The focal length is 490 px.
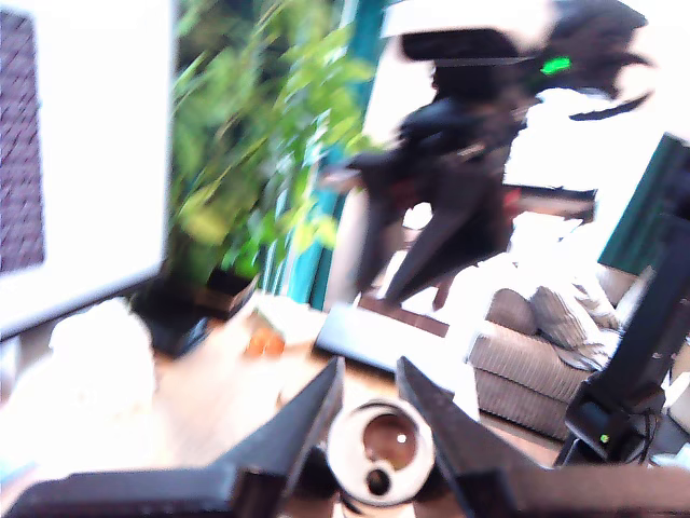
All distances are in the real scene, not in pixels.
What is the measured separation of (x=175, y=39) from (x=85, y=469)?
400 millimetres

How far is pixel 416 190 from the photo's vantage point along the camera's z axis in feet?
0.920

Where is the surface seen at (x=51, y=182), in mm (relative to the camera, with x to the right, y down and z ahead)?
(-236, -67, 379)

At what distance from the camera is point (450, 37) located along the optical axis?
0.835 feet

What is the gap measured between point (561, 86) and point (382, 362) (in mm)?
471

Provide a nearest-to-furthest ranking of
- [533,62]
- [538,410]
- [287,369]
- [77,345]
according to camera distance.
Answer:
1. [533,62]
2. [77,345]
3. [287,369]
4. [538,410]

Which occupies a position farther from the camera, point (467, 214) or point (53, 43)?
point (53, 43)

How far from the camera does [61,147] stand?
379mm

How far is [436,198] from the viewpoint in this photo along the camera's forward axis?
0.286 m

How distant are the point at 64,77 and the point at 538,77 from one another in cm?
33.3

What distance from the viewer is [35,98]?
1.128 feet

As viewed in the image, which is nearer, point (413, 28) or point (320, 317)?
point (413, 28)

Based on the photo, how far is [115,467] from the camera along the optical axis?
43.1 centimetres

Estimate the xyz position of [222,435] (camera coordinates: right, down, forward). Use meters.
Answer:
(-0.139, 0.173, 0.507)

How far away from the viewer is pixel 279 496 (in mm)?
72

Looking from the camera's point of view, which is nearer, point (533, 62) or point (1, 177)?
point (533, 62)

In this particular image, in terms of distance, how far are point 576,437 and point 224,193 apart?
0.537 m

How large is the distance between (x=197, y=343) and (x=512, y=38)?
0.528m

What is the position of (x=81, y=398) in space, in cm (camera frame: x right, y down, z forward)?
(-27.7, 13.1, 49.4)

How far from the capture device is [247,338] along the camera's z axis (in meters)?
0.692

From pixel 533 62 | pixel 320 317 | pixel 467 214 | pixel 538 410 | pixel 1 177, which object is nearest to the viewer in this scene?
pixel 467 214

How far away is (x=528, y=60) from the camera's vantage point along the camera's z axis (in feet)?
0.968

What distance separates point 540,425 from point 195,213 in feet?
4.744
